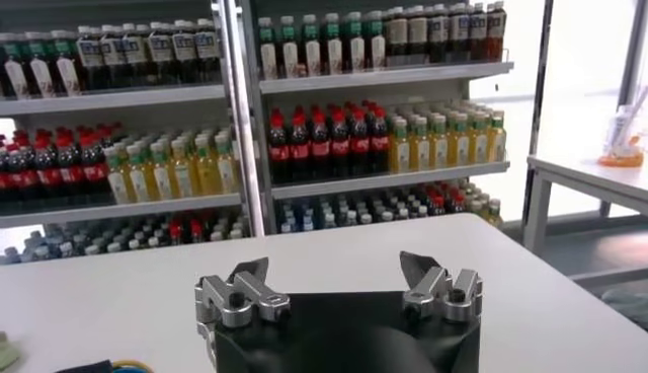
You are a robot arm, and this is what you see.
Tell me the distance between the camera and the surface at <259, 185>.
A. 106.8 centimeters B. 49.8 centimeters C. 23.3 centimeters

A

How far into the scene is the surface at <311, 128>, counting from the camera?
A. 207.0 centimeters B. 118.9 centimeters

B

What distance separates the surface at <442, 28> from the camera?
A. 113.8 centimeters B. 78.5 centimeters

A

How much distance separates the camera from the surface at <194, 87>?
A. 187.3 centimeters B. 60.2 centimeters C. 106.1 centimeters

C

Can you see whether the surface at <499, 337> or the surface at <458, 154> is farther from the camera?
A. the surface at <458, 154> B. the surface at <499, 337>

A

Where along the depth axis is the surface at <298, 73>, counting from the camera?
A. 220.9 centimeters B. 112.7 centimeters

B

